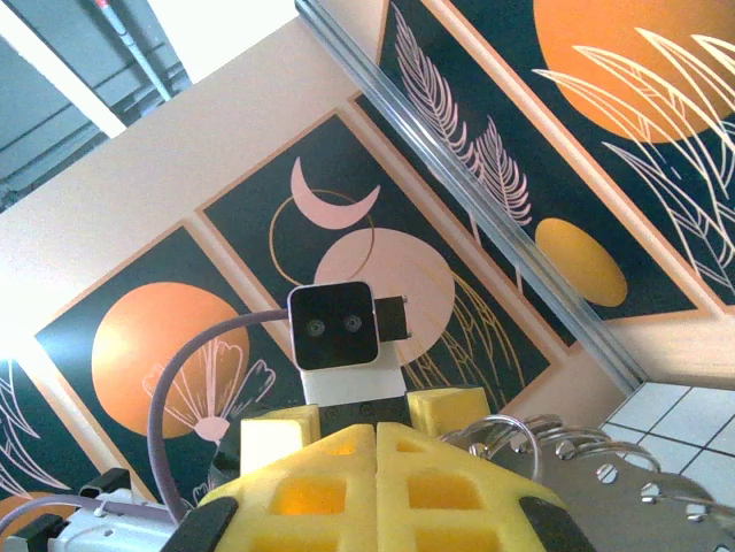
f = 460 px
Question: Of the two, point (66, 153) and point (213, 200), which is closest to the camera?
Answer: point (213, 200)

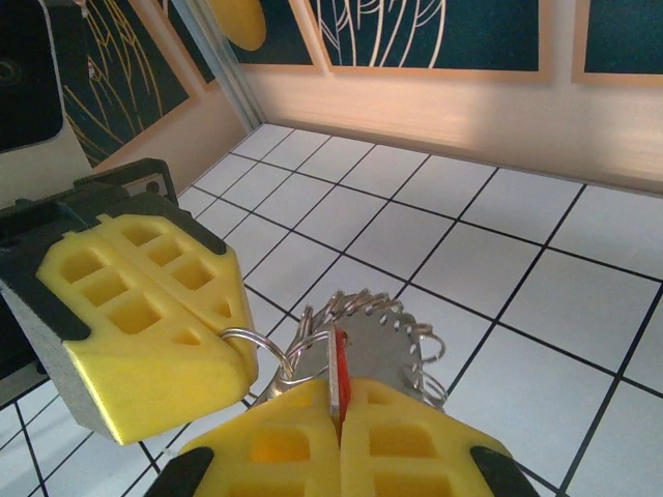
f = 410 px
Question: Of the two, point (297, 417) and point (536, 444), which is closest to the camera?
Answer: point (297, 417)

